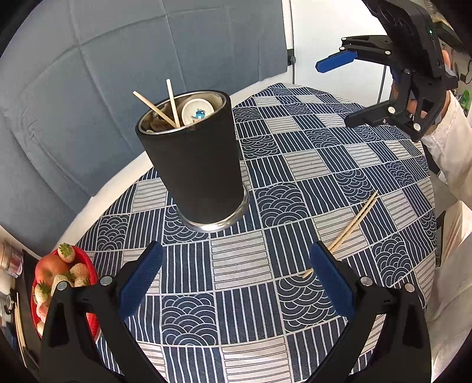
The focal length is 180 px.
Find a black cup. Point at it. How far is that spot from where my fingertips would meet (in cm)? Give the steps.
Where the fingertips would meet: at (235, 238), depth ≈ 13.1 cm
Black cup: at (194, 164), depth ≈ 17.1 cm
Ahead = object depth - fingertip depth = 17.1 - 13.1 = 4.0 cm
Right of the fingertips ≈ -3.9 cm
Down from the fingertips ≈ -6.1 cm
Straight-line distance = √(ahead² + right² + down²) = √(4.0² + (-3.9)² + (-6.1)²) = 8.3 cm
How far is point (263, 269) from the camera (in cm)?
21.3
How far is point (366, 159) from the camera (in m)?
0.31
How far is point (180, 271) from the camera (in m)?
0.22
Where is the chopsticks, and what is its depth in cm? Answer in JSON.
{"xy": [350, 227], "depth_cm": 22.7}
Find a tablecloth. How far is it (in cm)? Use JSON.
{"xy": [242, 265], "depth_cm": 22.1}
